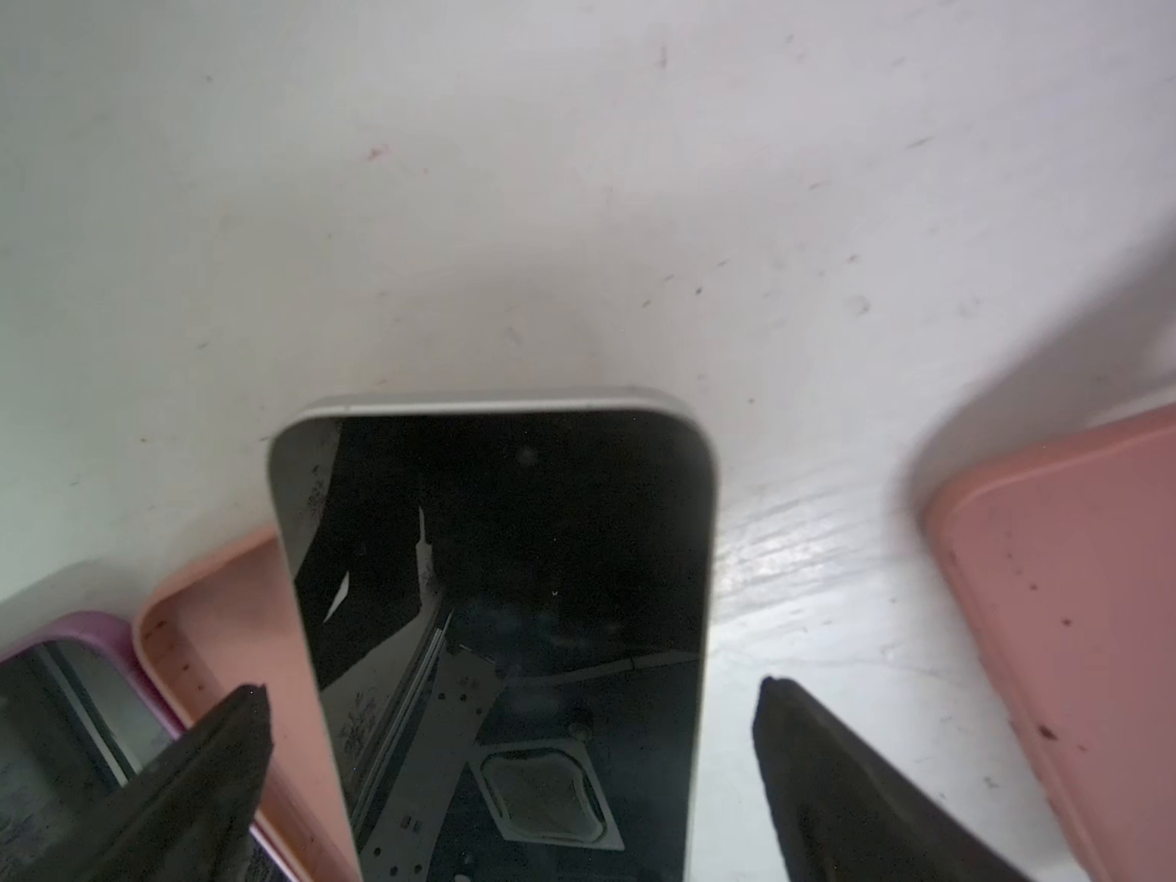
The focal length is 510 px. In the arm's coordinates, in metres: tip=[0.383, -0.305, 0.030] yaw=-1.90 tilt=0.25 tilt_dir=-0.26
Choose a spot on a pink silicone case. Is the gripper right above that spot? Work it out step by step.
Pink silicone case: pixel (1099, 577)
Spot straight below the gripper: (521, 647)
Gap right in the image ≈ 0.120 m
Gap up in the image ≈ 0.017 m
Image right, in the arm's axes = (cos(yaw), sin(yaw)) = (cos(-1.90), sin(-1.90)) = (-0.323, -0.946)
Image up, in the arm's axes = (-sin(yaw), cos(yaw)) = (0.946, -0.323)
Move = gap right × image right + gap up × image up = 0.120 × (-0.323, -0.946) + 0.017 × (0.946, -0.323) = (-0.023, -0.119) m
Goal = tip + move = (0.383, -0.305) + (-0.023, -0.119) = (0.360, -0.424) m
Distance to move = √((-0.023)² + (-0.119)²) = 0.121 m
Lined up (within 0.02 m)? 0.121 ≥ 0.02, so no
